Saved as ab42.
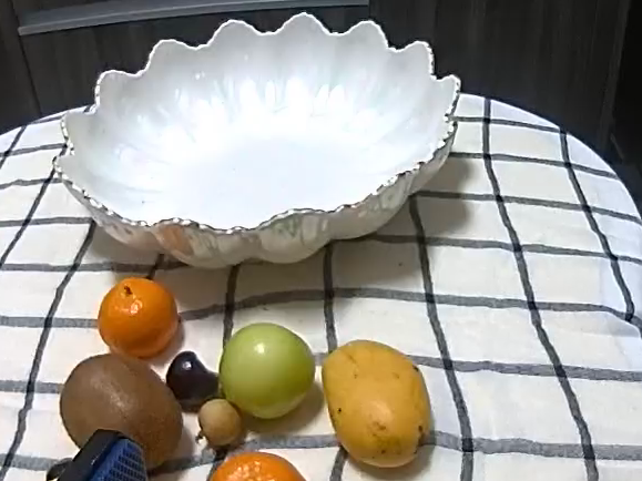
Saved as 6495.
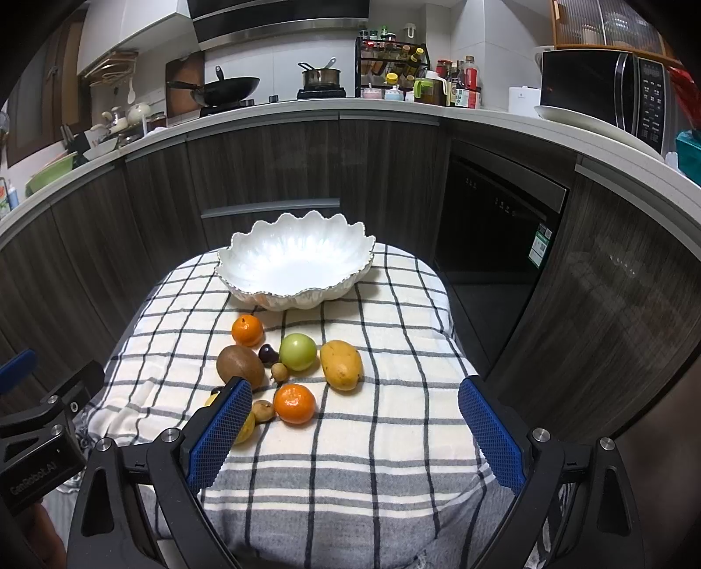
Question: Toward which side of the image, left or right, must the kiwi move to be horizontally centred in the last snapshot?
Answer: right

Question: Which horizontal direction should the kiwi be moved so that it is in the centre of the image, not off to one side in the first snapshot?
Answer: right

